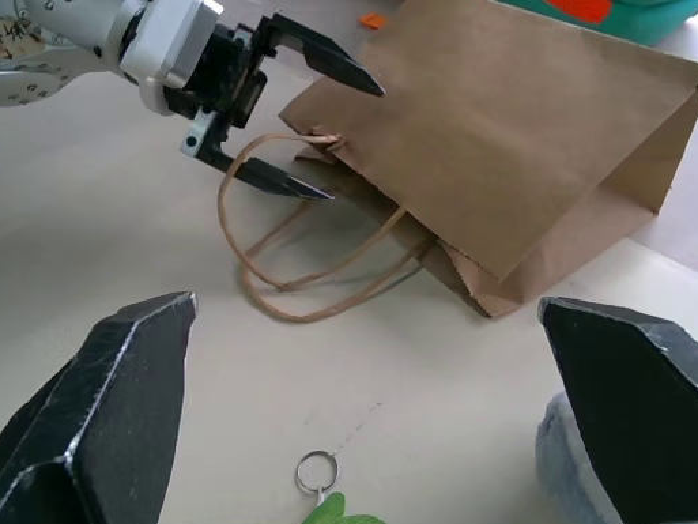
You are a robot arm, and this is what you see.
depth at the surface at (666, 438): 71 millimetres
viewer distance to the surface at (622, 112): 270 millimetres
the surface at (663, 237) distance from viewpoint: 319 millimetres
